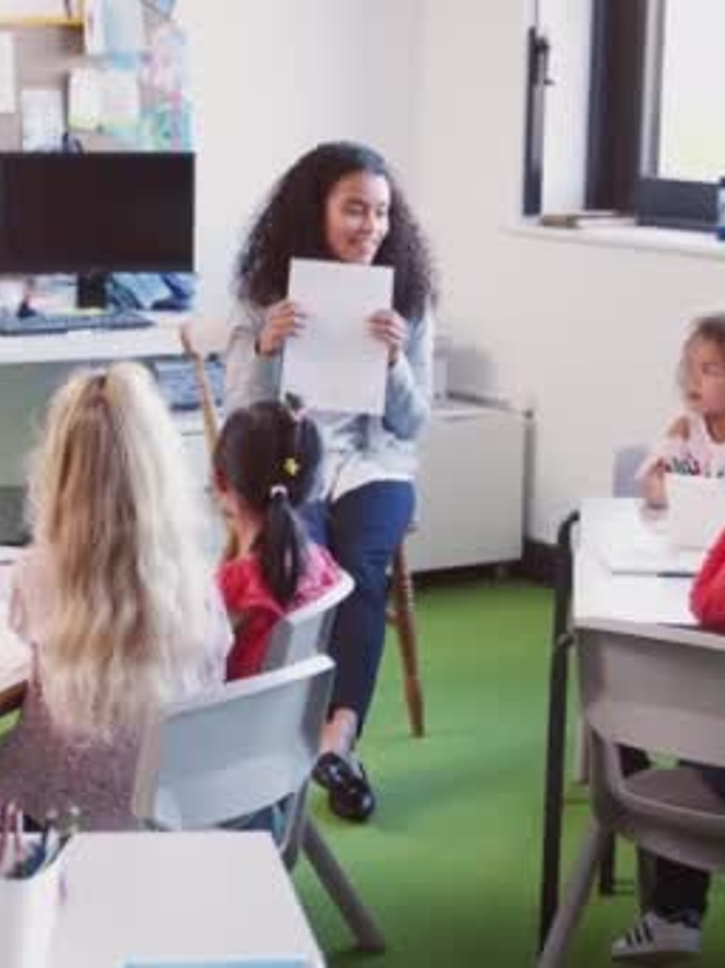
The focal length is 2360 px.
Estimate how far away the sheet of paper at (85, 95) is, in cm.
610.5
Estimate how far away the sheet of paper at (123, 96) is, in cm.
617.6
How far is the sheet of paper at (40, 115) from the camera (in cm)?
608.2
